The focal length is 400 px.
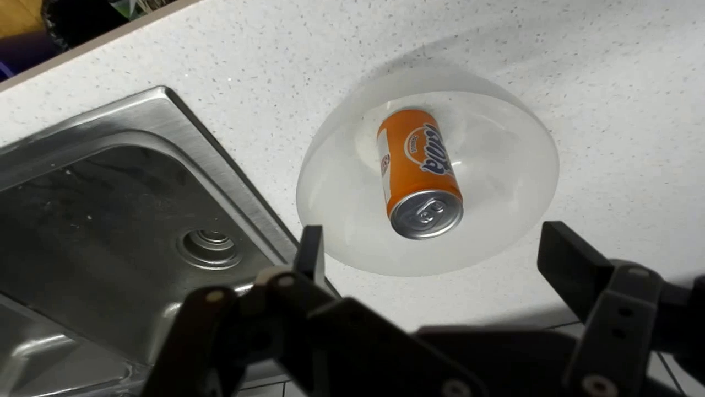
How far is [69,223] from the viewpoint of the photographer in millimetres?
611

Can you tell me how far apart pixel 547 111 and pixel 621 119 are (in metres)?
0.074

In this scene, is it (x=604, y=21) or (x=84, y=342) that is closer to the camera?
(x=604, y=21)

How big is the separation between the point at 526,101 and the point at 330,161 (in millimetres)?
182

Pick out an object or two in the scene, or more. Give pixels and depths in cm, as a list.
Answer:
- can (419, 151): 30.7 cm
- bowl (507, 187): 35.7 cm

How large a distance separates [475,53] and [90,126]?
333 mm

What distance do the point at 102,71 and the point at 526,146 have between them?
34.2cm

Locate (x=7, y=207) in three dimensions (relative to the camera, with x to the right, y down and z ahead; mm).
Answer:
(-473, 18, 545)

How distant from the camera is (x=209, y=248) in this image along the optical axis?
0.711m

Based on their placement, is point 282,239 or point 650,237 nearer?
point 282,239

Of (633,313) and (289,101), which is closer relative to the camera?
(633,313)

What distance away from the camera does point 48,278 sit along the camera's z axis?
60.4cm

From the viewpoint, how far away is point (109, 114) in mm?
342

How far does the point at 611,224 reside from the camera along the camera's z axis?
1.566 feet

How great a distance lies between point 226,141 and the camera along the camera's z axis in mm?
371

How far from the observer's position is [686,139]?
39.3 cm

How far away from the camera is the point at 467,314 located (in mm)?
614

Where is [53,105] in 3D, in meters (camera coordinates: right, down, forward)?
(-0.256, -0.075, 0.340)
